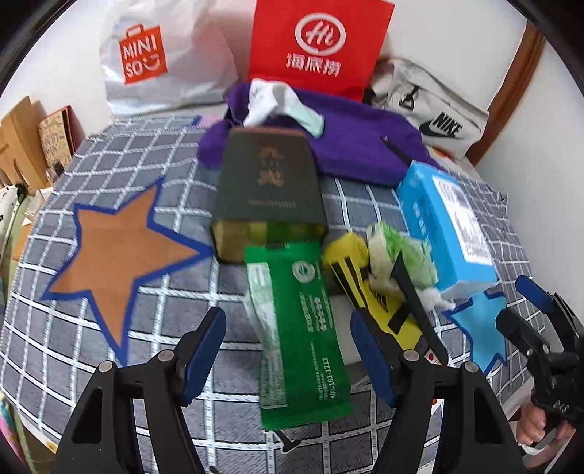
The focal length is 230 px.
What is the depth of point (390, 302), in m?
0.163
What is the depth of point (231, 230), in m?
0.142
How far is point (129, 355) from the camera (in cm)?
12.9
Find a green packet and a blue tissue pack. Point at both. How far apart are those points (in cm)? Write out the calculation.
Green packet: pixel (305, 385), depth ≈ 11.3 cm
Blue tissue pack: pixel (438, 214), depth ≈ 18.9 cm
Gap across the image ≈ 18.4 cm
Depth gap = 18.9 − 11.3 = 7.6 cm
Total distance = √(gap across the image² + depth gap²) = √(18.4² + 7.6²) = 19.9 cm
